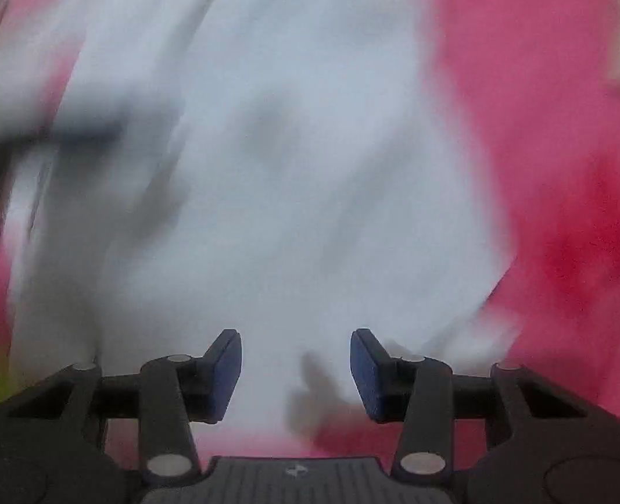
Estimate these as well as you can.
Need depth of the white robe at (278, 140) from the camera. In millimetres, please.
272
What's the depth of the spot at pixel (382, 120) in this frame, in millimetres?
256
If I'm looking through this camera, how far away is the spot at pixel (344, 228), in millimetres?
248
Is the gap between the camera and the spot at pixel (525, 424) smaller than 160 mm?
yes
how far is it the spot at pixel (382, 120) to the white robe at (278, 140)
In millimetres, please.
68
